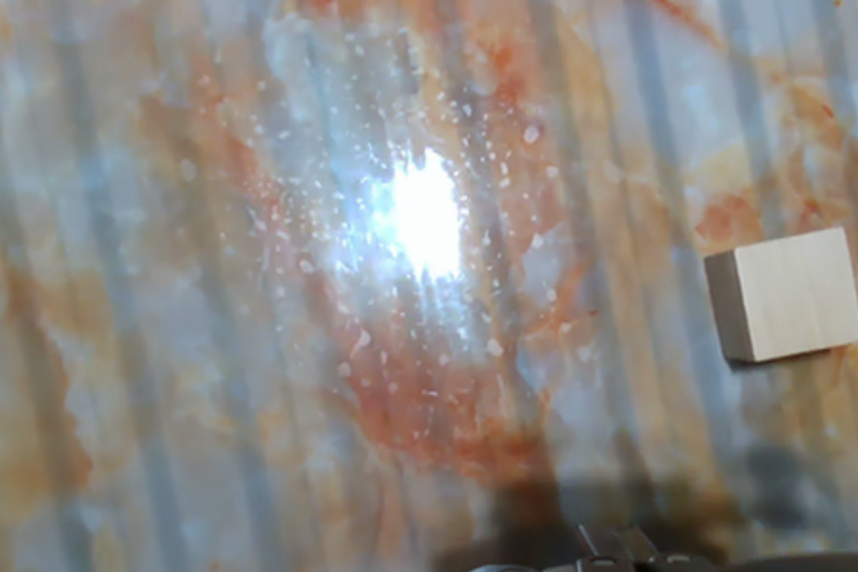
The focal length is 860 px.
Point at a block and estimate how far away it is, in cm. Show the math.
Pixel: (782, 283)
Edges: (713, 312), (855, 282)
Apparent span = √((855 − 713)² + (312 − 282)²) = 145 px
Real span ≈ 6.4 cm
Distance from the camera = focal length × real span / apparent span = 860 × 6.4 / 145 = 38.0 cm
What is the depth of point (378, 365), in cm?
42.0
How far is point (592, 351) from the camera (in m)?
0.423
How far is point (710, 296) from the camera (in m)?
0.422
